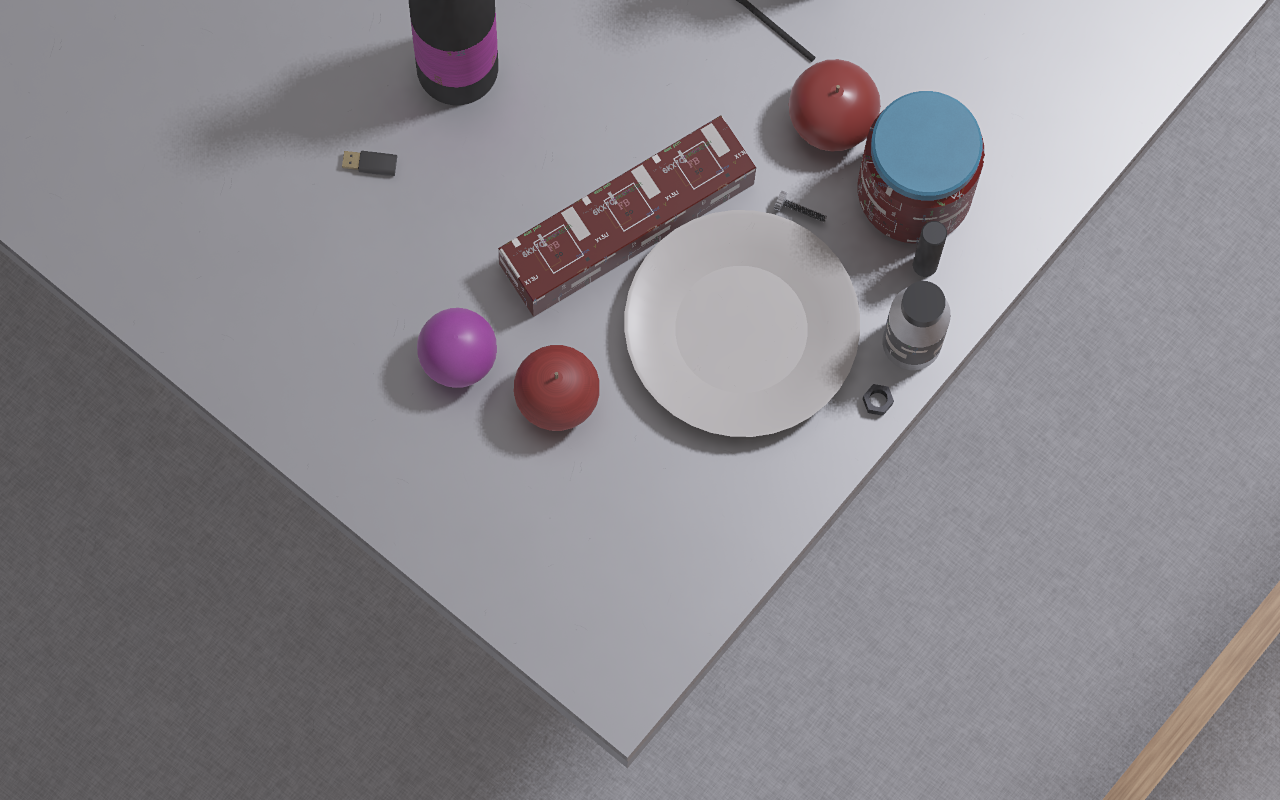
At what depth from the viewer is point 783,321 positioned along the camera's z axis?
288.1 centimetres

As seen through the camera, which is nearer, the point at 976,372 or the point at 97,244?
the point at 97,244

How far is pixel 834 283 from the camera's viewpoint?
287.5cm

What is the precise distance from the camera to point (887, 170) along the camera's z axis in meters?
2.80

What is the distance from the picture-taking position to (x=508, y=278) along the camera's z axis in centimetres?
288.9

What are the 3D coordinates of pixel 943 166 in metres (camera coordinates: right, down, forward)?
(0.211, -0.163, 2.801)

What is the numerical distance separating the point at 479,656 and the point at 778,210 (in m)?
0.95

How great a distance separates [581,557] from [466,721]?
91.3 centimetres

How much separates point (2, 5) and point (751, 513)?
664mm

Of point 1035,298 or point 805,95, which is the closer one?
point 805,95

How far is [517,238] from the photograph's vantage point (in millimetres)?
2855

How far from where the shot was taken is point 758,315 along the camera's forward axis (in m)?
2.88

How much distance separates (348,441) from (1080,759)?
1105mm

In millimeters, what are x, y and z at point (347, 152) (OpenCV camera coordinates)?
(-211, -179, 2906)

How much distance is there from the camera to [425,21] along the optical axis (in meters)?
2.78

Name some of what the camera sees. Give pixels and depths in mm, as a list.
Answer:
- plug [370, 162]: 2903 mm
- cylinder [929, 248]: 2828 mm

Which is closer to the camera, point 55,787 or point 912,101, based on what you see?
point 912,101

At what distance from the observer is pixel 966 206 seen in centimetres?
286.3
